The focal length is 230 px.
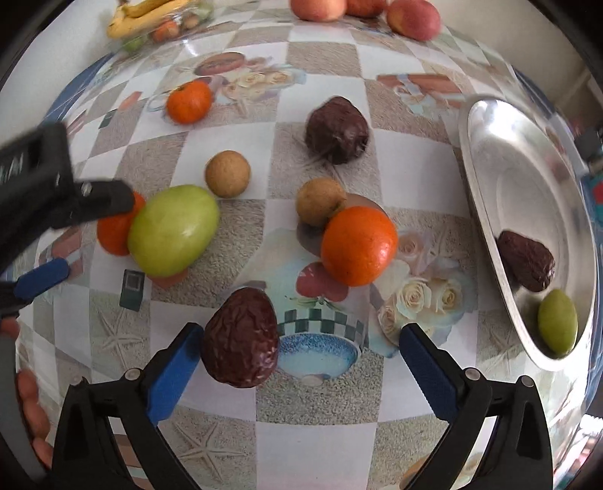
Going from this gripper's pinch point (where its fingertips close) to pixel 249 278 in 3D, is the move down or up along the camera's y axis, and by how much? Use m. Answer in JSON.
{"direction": "up", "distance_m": 0.027}

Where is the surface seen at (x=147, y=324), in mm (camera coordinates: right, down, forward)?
(-90, 38, 111)

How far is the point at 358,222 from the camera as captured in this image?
90 mm

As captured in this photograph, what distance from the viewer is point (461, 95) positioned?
140mm

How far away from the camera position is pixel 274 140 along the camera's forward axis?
5.28 inches

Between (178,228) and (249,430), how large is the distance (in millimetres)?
110

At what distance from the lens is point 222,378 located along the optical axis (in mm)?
85

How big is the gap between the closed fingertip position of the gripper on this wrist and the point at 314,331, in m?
0.020

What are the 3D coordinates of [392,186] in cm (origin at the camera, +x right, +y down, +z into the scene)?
(5.6, -4.4, 12.7)

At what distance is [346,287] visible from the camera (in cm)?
11.5

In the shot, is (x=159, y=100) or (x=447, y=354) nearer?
(x=447, y=354)

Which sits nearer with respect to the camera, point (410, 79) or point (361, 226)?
point (361, 226)

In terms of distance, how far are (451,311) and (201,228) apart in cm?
14.0

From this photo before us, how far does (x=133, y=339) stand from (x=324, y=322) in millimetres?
116

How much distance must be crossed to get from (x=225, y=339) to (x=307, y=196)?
0.238 feet

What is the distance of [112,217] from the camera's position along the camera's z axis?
0.090 m

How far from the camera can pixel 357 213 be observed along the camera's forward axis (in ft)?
0.304

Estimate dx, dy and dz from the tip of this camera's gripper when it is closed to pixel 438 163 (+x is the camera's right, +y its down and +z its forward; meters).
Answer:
(0.095, -0.103, 0.001)

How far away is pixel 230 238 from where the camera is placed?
0.398ft

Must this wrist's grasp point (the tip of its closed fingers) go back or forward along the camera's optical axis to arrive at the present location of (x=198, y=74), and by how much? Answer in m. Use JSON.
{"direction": "forward", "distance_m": 0.022}

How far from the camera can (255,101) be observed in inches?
5.59

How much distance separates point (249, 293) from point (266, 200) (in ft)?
0.178

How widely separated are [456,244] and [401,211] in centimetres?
4.2

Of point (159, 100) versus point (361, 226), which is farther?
point (159, 100)

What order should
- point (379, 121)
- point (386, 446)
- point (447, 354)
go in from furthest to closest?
point (379, 121) > point (386, 446) > point (447, 354)

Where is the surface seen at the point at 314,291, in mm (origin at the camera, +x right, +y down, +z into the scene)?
(7, 16, 115)

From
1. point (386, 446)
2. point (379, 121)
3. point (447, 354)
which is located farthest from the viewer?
point (379, 121)
